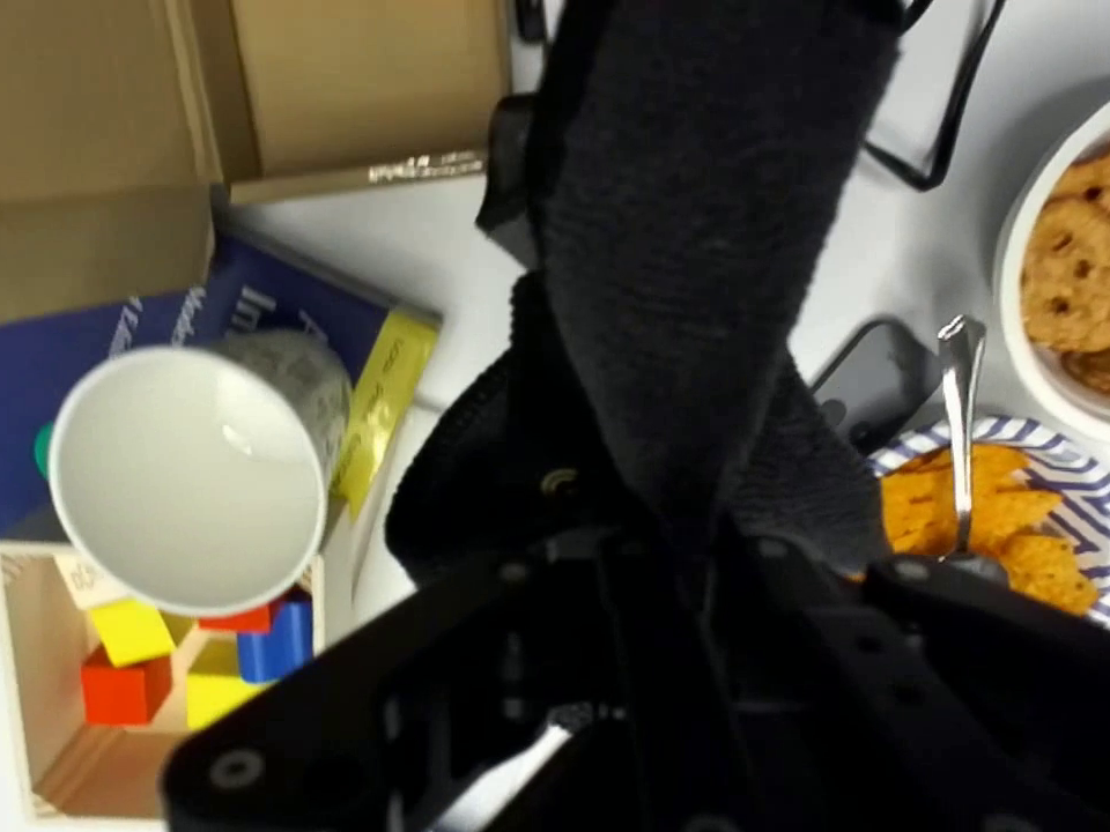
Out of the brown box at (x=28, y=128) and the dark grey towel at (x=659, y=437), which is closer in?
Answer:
dark grey towel
